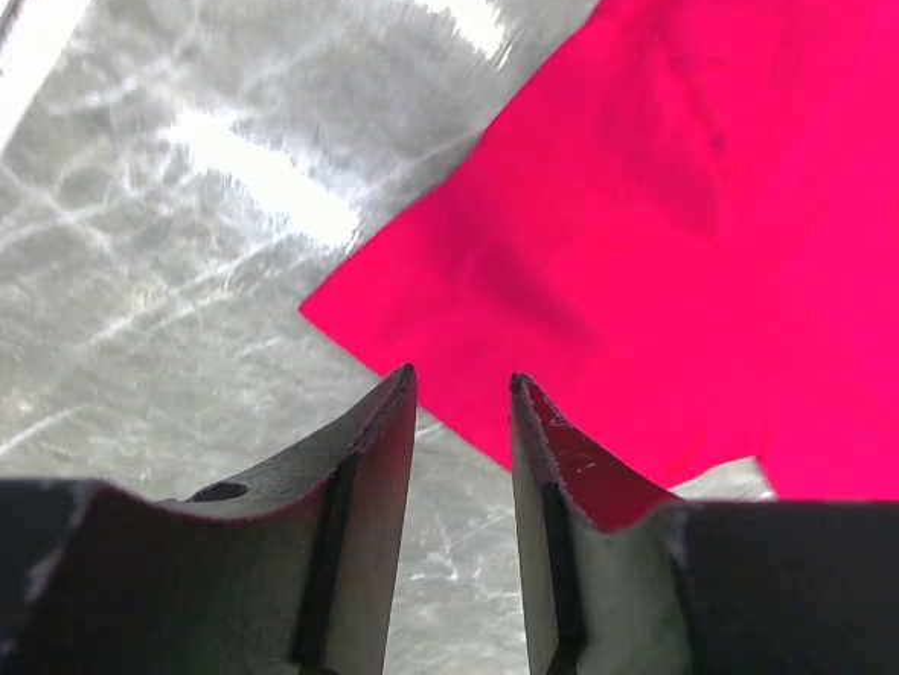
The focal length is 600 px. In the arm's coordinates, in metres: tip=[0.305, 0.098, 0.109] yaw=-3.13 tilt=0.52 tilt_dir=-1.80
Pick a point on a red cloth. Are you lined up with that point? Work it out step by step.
Red cloth: at (709, 229)
Where the gripper would land: (440, 269)
Error right in the image ≈ 0.110 m
Error up in the image ≈ 0.014 m
Image right, in the arm's axes = (cos(yaw), sin(yaw)) = (cos(-3.13), sin(-3.13)) = (-1.000, -0.012)
Image up, in the arm's axes = (-sin(yaw), cos(yaw)) = (0.012, -1.000)
Move = error right × image right + error up × image up = 0.110 × (-1.000, -0.012) + 0.014 × (0.012, -1.000) = (-0.110, -0.015) m
New position = tip + move = (0.305, 0.098) + (-0.110, -0.015) = (0.195, 0.083) m
Length of the move = √((-0.110)² + (-0.015)²) = 0.111 m
Lined up (within 0.02 m)? 0.111 ≥ 0.02, so no
